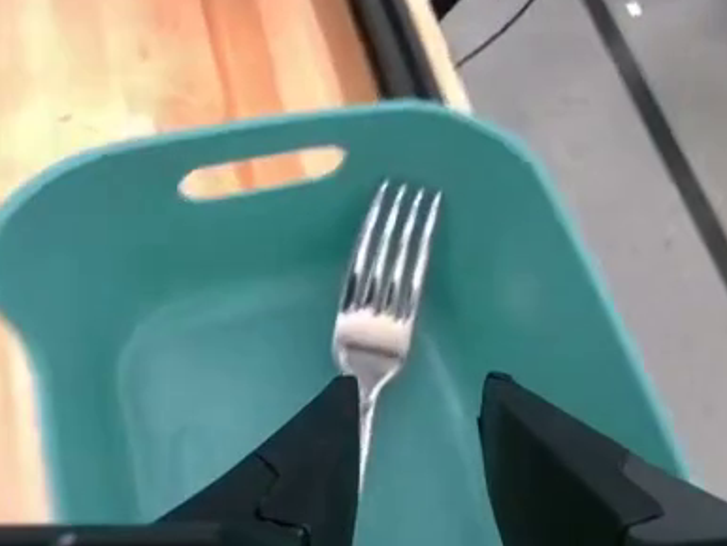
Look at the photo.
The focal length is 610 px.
Moving the teal bin seen at (161, 290) away from the photo's centre by pulling: which side is the puller on, left or right?
Answer:
left
Hit the teal bin seen at (161, 290) sideways toward the nearest side edge of the frame. Which way is that, right or left?
Answer:
left
